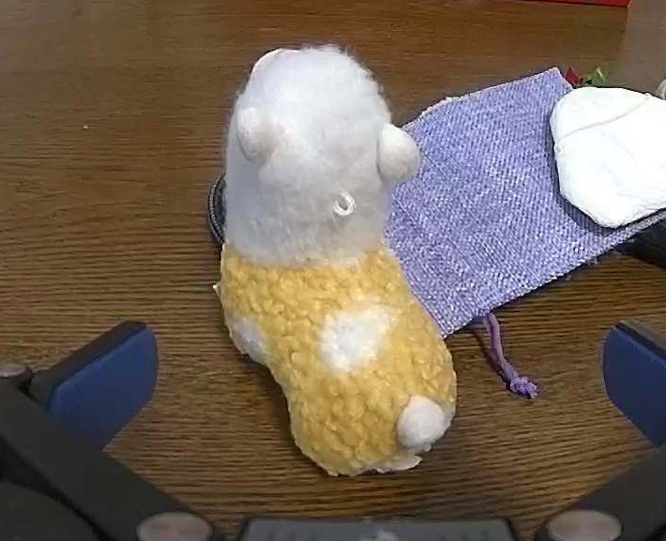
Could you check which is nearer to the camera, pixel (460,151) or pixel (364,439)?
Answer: Pixel (364,439) sits closer.
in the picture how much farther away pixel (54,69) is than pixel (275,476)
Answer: About 19.0cm further away.
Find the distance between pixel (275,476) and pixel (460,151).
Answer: Looks like 15.4cm.
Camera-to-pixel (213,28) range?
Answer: It's roughly 46.5cm from the lens.
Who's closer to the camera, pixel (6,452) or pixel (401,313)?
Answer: That's pixel (6,452).
